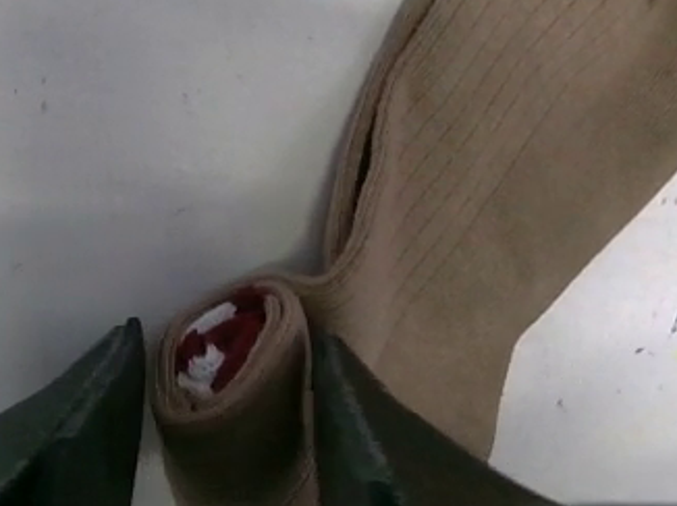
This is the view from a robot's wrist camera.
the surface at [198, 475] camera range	0.146 meters
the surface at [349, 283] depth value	0.164 meters
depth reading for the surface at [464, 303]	0.189 meters
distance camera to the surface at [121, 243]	0.145 meters
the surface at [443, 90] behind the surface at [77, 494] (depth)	0.075 meters
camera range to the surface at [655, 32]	0.191 meters
